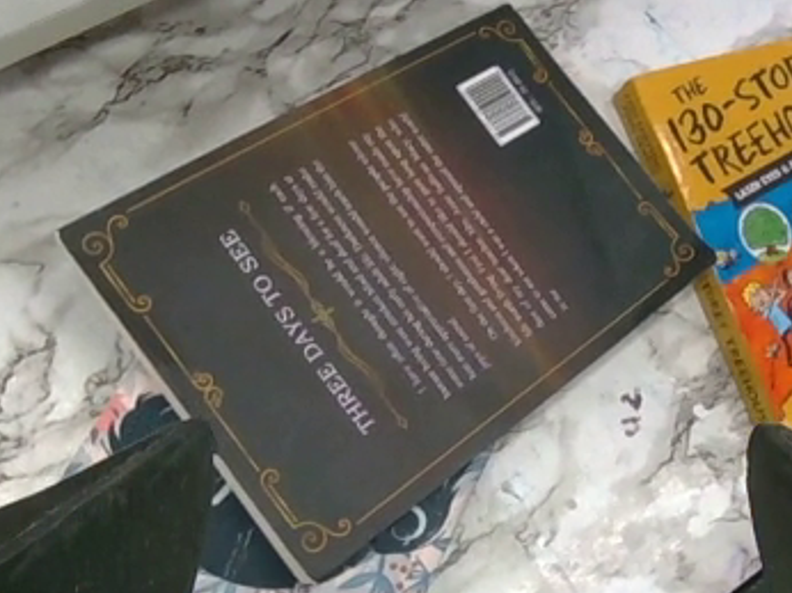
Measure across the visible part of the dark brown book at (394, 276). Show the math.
Real span ≈ 14.3 cm
Edges: (271, 122), (511, 423)
Span in the image = √((511 − 271)² + (423 − 122)²) = 385 px
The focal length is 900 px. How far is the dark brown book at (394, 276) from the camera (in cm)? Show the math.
Distance from the camera = focal length × real span ÷ span in the image = 900 × 14.3 ÷ 385 = 33.4 cm
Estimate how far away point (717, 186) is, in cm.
41.1
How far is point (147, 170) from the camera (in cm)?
34.9
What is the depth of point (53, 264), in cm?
32.9
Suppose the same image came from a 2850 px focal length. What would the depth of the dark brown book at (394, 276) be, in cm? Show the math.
Distance from the camera = focal length × real span ÷ span in the image = 2850 × 14.3 ÷ 385 = 105.9 cm
